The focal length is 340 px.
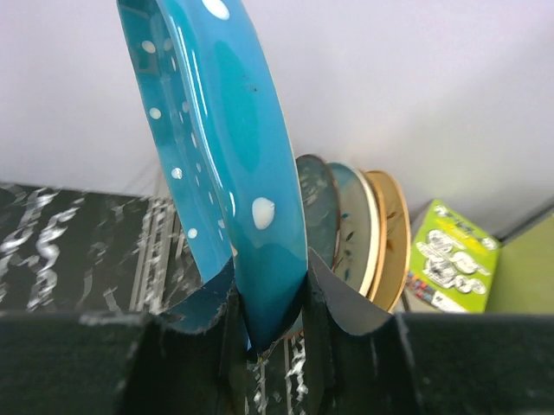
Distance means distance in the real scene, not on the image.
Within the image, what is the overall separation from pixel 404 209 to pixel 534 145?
0.922 feet

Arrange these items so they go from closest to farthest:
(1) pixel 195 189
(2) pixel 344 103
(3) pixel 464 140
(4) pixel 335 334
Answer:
1. (4) pixel 335 334
2. (1) pixel 195 189
3. (2) pixel 344 103
4. (3) pixel 464 140

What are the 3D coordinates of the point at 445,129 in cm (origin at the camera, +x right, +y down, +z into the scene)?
(21.8, -10.9, 44.6)

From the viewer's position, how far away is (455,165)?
1.665 ft

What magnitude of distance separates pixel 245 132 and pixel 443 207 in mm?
561

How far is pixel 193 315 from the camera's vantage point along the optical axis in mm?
77

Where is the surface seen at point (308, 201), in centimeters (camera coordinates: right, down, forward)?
(3.1, -1.1, 38.0)

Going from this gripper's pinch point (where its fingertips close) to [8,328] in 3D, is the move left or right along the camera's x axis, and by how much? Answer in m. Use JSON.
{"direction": "left", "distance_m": 0.025}

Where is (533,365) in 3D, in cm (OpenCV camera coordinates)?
(2.3, 1.4, 3.1)

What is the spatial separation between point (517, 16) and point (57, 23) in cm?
43.8

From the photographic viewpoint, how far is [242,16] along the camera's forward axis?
0.087m

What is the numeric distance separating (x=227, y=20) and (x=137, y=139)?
1.292 ft

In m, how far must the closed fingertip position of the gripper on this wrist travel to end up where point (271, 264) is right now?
0.053

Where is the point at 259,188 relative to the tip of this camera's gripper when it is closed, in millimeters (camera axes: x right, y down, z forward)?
(-4, -25, -61)

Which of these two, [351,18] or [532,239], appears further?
[532,239]

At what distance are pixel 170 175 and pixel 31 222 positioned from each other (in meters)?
0.349

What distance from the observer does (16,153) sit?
444 millimetres

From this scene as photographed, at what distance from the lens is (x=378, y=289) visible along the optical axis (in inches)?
13.48

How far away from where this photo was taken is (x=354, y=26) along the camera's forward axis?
327 millimetres

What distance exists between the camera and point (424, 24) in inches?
12.95

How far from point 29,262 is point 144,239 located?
0.142 metres

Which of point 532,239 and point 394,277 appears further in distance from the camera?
point 532,239

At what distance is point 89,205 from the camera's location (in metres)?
0.499

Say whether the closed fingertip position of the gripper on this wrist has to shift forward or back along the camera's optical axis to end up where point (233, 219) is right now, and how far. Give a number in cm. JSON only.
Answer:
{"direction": "back", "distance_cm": 6.3}

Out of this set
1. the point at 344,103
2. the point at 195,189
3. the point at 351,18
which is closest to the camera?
the point at 195,189

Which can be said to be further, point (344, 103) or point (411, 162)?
point (411, 162)

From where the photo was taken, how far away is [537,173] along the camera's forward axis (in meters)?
0.530
